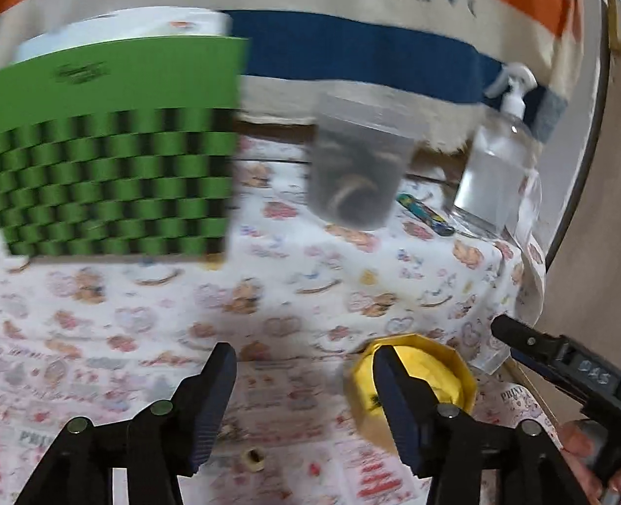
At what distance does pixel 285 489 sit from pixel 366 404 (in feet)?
0.315

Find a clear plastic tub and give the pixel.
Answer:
(357, 170)

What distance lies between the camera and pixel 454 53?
0.209 m

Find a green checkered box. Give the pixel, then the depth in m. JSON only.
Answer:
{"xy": [106, 159], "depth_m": 0.132}

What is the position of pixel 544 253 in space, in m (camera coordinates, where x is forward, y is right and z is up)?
(0.335, 0.332, 0.004)

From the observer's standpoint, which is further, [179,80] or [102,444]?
[179,80]

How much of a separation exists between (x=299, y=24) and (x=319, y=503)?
15.17 inches

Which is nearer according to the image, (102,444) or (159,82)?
(102,444)

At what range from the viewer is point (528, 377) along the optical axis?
1.080ft

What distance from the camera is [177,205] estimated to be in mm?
162

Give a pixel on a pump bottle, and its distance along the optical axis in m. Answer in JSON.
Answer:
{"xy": [495, 170], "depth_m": 0.291}

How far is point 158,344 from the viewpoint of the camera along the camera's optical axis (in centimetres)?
24.3

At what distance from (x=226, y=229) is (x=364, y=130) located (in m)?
0.120

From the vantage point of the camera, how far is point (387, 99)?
0.856 feet

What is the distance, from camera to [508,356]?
37.0 cm

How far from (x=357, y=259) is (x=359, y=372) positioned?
0.105 m

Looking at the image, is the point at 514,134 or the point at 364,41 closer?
the point at 364,41

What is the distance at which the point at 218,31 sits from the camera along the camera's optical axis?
0.451 ft

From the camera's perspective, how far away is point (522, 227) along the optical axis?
30.4 cm

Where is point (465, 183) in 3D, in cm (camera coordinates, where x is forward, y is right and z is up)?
(31.1, 17.9, 8.1)
